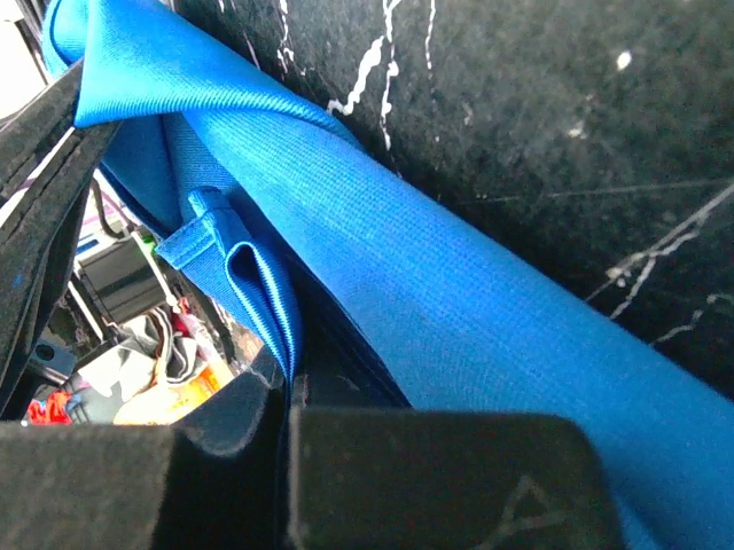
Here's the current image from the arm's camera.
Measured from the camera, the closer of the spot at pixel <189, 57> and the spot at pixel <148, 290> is the spot at pixel <189, 57>.
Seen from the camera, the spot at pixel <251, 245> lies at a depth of 4.1 inches.
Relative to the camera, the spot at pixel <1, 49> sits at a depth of 18.8 inches.
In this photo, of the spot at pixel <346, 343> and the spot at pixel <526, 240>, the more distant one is the spot at pixel <346, 343>.
